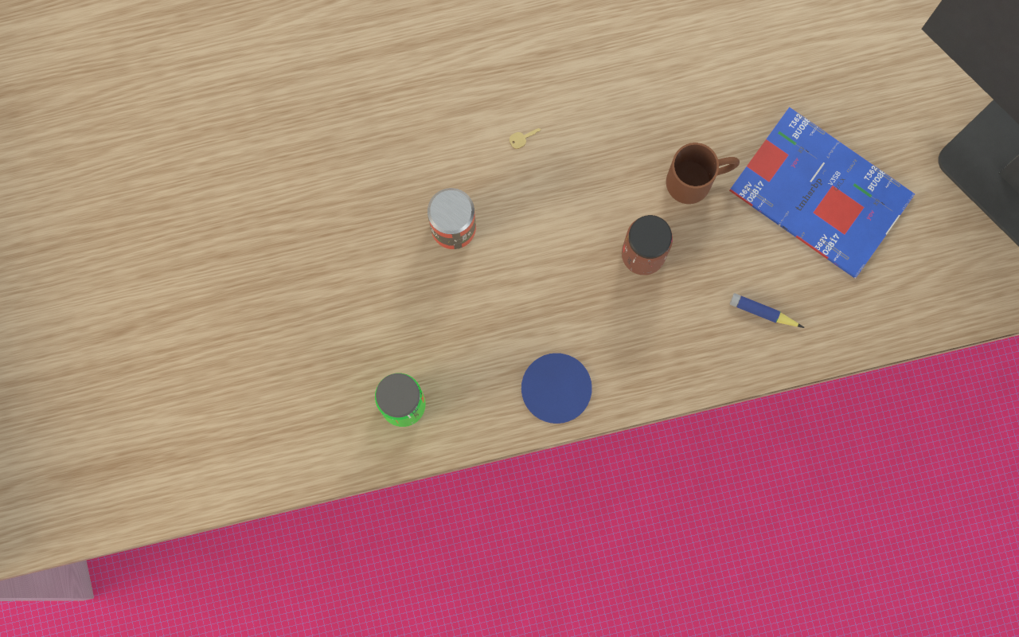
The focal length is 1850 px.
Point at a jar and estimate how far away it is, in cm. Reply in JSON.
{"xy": [646, 244], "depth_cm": 256.6}
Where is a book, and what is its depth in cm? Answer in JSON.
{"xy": [821, 193], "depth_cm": 270.5}
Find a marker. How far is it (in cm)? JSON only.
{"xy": [762, 310], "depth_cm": 267.1}
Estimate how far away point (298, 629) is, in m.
3.502
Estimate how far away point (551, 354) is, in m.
2.676
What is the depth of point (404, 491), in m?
3.540
